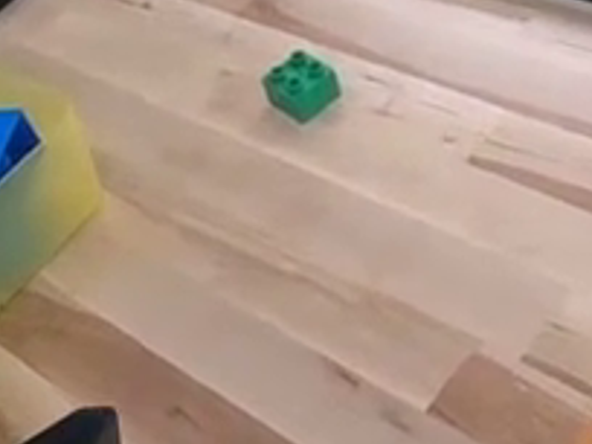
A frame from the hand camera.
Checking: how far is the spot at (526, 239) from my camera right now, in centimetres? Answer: Somewhere near 46.7 centimetres.
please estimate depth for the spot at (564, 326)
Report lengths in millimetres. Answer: I'd estimate 429 millimetres.
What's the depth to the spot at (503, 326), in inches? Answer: Somewhere near 17.2 inches.
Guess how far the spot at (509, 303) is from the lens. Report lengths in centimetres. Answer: The spot at (509, 303) sits about 44.5 centimetres away.
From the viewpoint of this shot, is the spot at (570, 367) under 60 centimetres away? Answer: yes
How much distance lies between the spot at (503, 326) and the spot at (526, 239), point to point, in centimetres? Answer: Best guess: 5.2 centimetres.
